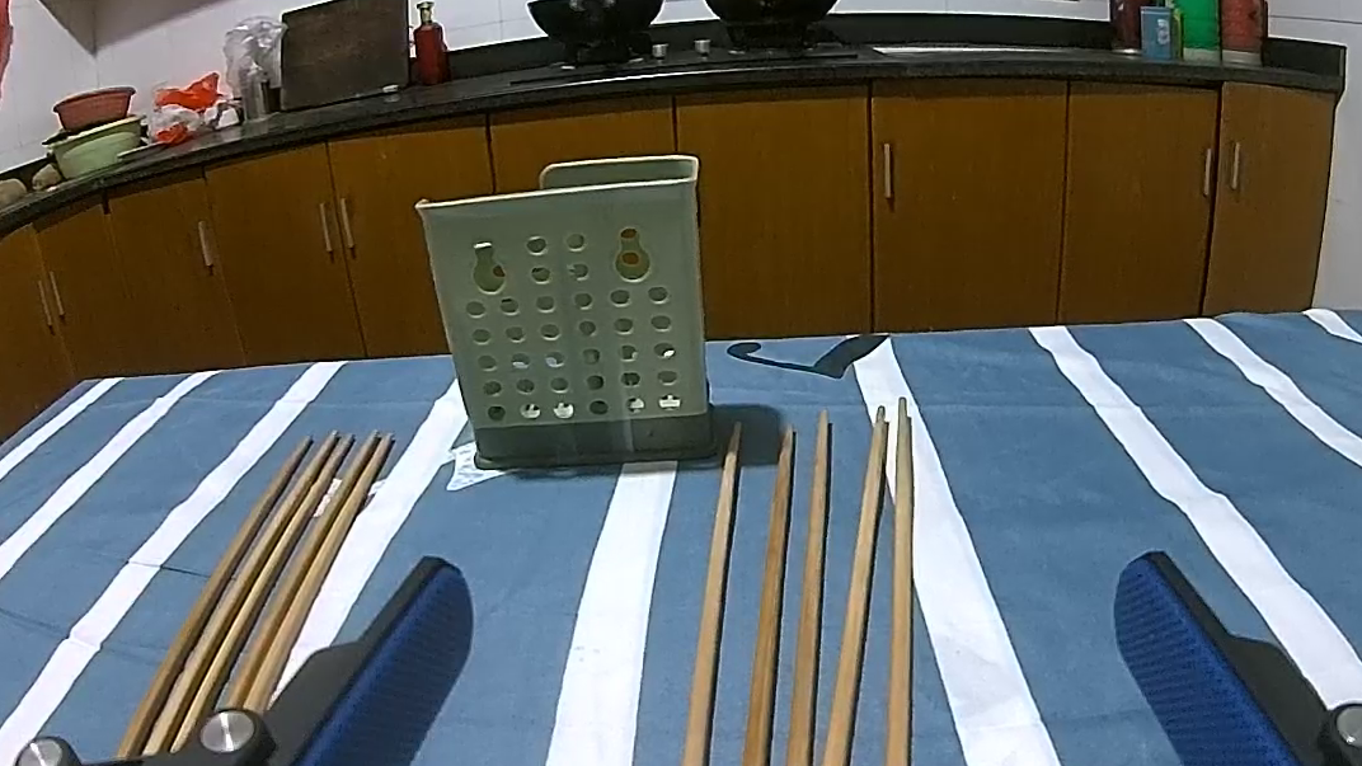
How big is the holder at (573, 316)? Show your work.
Real size ≈ 15.7 cm
Edges: (555, 164), (580, 466)
Size in the image = √((580 - 555)² + (466 - 164)²) = 303 px
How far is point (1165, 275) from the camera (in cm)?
163.5
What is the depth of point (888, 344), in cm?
52.0
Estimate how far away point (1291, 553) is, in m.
0.29
